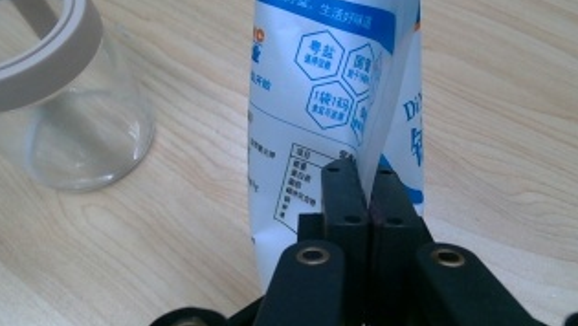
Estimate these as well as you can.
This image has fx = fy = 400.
1. At what distance from the camera does the white-and-blue printed pouch seen at [338, 88] appear (cm)? Format: JSON
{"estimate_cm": 12.5}
2. Estimate the distance that separates pixel [545, 63] and the white-and-blue printed pouch seen at [338, 88]. (Unit: cm) Format: JSON
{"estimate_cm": 23.4}
3. What's the range from the camera to pixel [186, 160] (cm)? Format: JSON
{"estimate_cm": 24.8}
4. Give me the direct distance from pixel [428, 251] to pixel [129, 99]. (Unit: cm) Format: JSON
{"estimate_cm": 19.7}
5. Of pixel [211, 198] and pixel [428, 251], which sits deeper in the scene? Format: JSON
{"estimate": "pixel [211, 198]"}
6. Looking at this photo, what's the depth of pixel [129, 99] (cm)? Format: JSON
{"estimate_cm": 22.6}
7. Of the two, pixel [301, 85] and pixel [74, 259], which is closest to the camera? Format: JSON
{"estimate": "pixel [301, 85]"}
